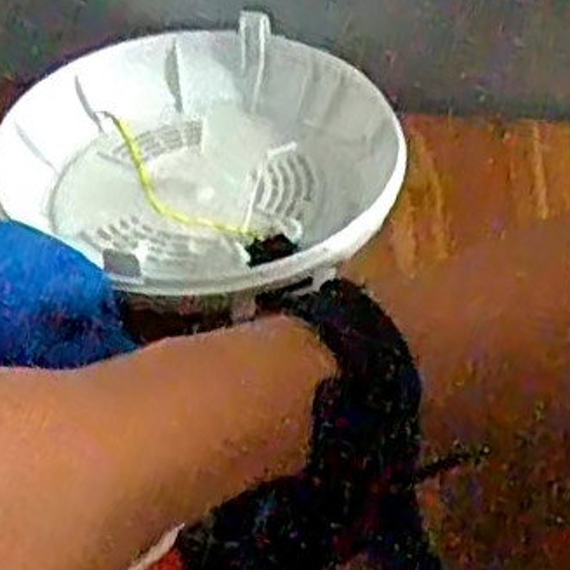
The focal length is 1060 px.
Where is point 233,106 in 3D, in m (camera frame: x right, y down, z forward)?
(-0.030, -0.105, 0.628)

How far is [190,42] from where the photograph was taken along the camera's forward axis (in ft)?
2.012

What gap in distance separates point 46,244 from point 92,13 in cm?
25.3

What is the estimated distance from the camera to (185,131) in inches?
23.32

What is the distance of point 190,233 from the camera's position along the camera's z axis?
1.708ft

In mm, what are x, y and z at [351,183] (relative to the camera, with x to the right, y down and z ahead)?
(35, -53, 560)

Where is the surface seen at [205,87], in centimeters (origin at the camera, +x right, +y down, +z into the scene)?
(-4.6, -11.5, 62.1)

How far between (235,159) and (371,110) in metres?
0.103

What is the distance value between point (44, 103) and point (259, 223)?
14.5 centimetres

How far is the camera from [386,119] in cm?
54.4

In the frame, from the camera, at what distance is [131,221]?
532 mm

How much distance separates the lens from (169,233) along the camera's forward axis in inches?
20.61

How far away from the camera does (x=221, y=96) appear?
62.5 centimetres

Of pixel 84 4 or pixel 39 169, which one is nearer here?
pixel 39 169

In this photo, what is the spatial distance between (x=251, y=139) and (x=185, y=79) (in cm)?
5.6

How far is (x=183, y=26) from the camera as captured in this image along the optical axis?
2.055 ft

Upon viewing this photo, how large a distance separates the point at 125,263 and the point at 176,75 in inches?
7.57

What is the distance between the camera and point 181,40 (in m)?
0.607

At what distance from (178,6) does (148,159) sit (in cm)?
10.2
